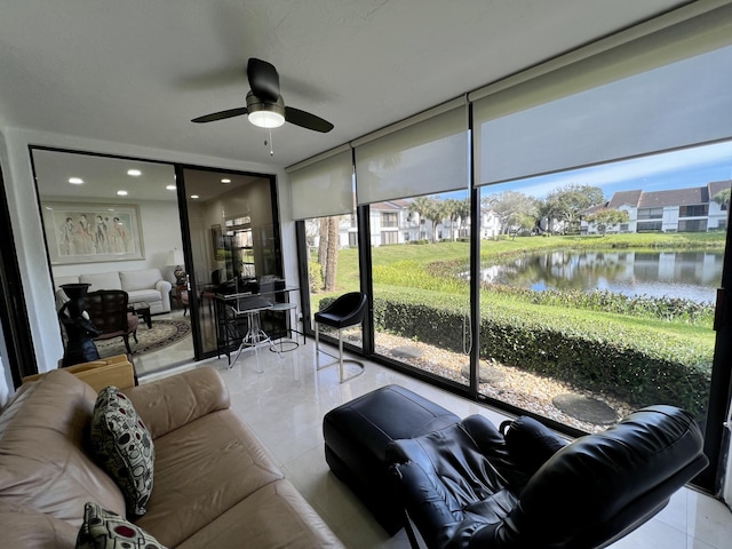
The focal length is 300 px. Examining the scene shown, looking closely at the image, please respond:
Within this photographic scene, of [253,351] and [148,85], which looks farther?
[253,351]

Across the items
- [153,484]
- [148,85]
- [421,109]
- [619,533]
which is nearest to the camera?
[619,533]

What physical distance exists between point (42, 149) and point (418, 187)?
11.5 feet

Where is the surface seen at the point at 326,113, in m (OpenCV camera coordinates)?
(-0.34, -1.39, 2.56)

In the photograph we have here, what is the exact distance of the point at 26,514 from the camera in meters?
0.78

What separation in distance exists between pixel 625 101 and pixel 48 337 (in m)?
4.86

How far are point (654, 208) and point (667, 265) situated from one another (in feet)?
1.13

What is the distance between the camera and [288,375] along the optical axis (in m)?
3.28

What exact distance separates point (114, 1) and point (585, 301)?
310cm

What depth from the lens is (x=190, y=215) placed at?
360 cm

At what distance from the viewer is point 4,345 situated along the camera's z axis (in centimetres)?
206

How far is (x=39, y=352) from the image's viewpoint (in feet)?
8.84

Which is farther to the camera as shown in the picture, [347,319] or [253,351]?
[253,351]

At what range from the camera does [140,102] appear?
2207 millimetres

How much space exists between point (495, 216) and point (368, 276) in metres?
1.56

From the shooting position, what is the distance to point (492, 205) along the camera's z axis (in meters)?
2.46

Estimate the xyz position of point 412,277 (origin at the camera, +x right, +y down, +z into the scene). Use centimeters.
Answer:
(51, 3, 323)

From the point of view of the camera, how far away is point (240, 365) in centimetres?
361

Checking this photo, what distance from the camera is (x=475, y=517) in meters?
1.10

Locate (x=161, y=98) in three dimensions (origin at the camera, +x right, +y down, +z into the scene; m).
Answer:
(-1.49, -1.28, 2.16)

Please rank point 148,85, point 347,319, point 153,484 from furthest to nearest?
1. point 347,319
2. point 148,85
3. point 153,484

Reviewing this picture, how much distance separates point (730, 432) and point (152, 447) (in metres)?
2.97

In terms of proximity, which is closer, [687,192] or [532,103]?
[687,192]
